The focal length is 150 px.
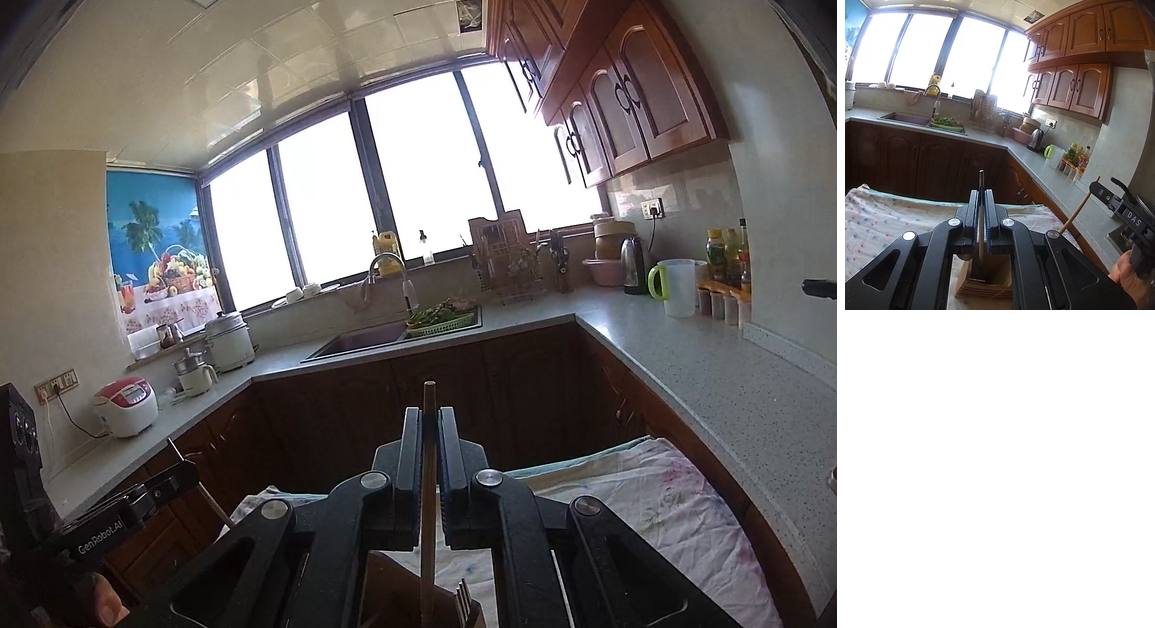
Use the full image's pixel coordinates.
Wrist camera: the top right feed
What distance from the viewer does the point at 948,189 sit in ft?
4.093

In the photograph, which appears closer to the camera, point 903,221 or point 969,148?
point 903,221

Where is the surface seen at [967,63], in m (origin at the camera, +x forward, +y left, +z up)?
(1.520, 0.367, 1.120)

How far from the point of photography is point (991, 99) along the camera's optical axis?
4.668ft

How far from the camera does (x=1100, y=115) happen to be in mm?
741

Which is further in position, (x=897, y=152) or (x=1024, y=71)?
(x=1024, y=71)

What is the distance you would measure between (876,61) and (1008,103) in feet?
6.175

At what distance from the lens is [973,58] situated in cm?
151.6

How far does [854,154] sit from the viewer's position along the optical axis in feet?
2.677

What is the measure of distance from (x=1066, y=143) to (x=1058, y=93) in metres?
0.481

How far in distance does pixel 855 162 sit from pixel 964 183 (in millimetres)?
1084

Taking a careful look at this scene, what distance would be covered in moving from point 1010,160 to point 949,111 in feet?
2.837

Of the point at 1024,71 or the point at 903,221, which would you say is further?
the point at 1024,71

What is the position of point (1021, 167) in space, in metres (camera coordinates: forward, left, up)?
(0.995, -0.151, -0.087)

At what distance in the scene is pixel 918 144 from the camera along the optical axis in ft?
3.307

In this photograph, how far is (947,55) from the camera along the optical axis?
1391mm

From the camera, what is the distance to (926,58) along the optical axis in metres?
1.333
